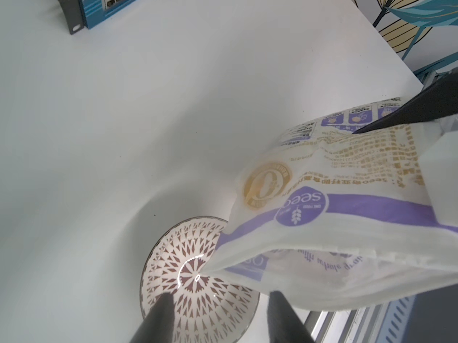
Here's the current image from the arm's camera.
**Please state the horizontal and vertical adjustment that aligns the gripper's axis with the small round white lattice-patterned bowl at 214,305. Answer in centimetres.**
left 0.5, then down 15.4

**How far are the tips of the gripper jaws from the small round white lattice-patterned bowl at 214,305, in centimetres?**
18.5

